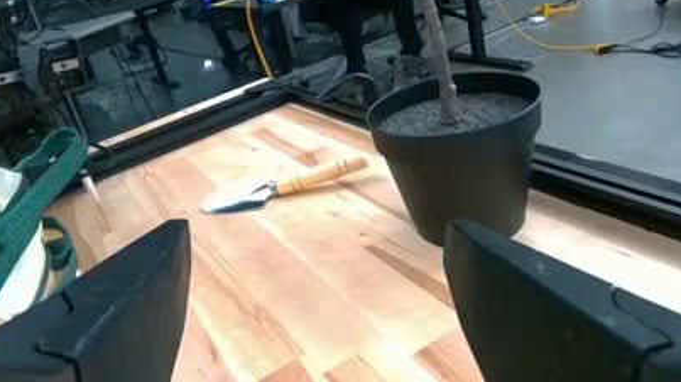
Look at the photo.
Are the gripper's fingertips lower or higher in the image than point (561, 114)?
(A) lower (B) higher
(A)
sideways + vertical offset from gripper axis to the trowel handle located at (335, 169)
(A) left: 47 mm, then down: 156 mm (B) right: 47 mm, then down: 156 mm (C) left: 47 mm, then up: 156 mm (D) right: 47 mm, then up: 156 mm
(B)
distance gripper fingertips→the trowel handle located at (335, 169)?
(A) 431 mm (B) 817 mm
(A)
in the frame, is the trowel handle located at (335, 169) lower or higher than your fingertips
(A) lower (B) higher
(B)
